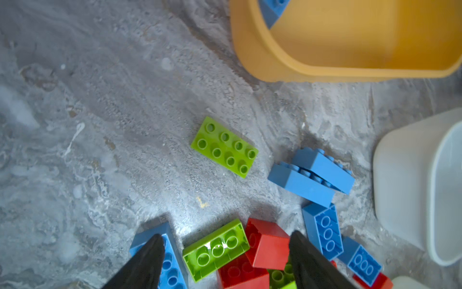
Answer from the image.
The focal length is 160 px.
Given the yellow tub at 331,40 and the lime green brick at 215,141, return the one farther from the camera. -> yellow tub
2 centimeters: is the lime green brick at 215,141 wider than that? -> yes
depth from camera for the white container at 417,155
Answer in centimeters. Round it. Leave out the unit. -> 18
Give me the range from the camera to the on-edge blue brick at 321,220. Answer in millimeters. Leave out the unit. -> 187
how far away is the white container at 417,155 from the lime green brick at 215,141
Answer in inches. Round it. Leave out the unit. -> 9
